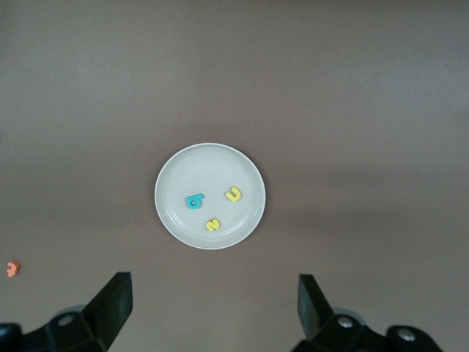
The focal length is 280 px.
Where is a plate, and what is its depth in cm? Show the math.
Position in the image: (209, 188)
Edge pixels: (154, 196), (264, 196)
Apparent size = 264 - 154 = 110 px
True size ≈ 19.8 cm
Depth = focal length × true size / apparent size = 280 × 19.8 / 110 = 50.4 cm
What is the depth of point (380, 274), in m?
0.565
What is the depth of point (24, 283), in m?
0.577
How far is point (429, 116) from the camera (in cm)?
49.9
